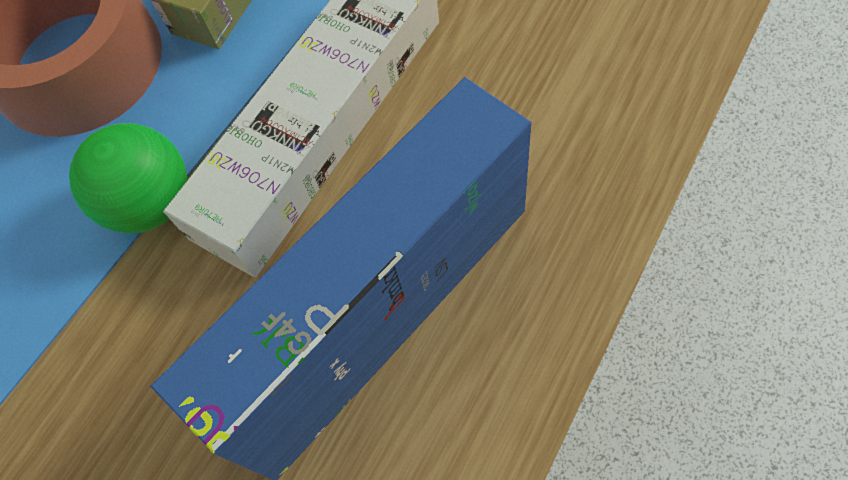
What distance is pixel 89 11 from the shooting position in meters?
0.474

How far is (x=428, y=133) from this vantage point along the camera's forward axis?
318 mm

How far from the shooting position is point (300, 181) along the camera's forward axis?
38.7 centimetres

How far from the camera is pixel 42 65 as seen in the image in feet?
1.313

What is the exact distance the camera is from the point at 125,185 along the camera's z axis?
0.363 meters

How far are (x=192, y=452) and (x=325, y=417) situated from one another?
0.069 m

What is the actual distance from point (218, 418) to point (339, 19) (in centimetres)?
23.3

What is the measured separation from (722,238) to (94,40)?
85.7 cm

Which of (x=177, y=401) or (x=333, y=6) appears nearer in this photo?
(x=177, y=401)

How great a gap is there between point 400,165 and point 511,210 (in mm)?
83

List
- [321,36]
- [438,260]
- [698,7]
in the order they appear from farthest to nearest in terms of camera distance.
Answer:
[698,7], [321,36], [438,260]

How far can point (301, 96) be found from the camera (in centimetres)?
39.4

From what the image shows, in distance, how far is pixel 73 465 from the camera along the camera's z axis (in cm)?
36.1

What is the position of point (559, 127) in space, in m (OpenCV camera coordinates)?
(0.075, -0.062, 0.414)

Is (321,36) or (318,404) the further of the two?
(321,36)

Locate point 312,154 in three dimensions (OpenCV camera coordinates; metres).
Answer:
(-0.057, -0.044, 0.386)

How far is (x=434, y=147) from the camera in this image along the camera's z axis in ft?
1.035
